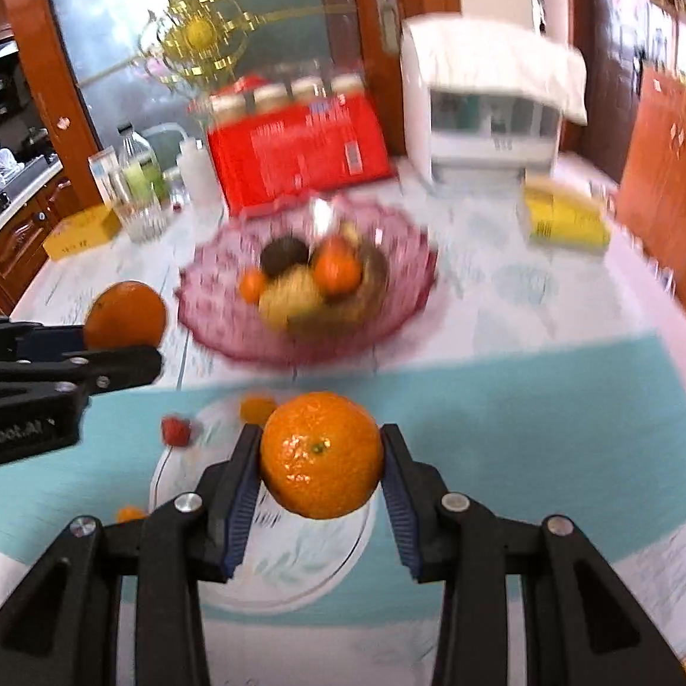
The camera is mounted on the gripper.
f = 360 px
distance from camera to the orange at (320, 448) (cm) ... 9.9
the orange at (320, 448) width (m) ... 0.037
